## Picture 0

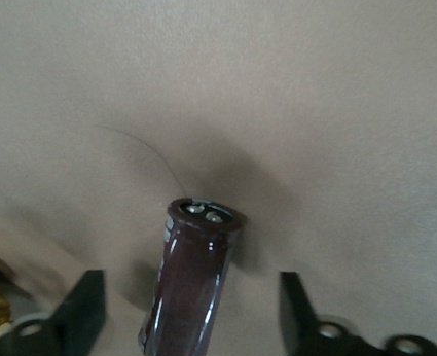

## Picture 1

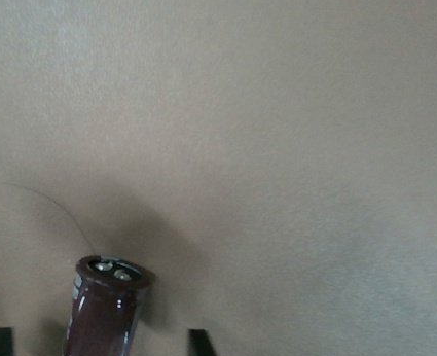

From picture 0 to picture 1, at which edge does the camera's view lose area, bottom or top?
Bottom
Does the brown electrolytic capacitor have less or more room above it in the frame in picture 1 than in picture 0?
More
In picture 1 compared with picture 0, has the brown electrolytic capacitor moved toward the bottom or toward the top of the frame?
Toward the bottom
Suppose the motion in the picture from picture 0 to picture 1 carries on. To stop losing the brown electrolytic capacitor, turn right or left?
Left
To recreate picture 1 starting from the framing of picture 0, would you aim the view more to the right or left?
Right
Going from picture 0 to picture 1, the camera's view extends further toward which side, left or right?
Right
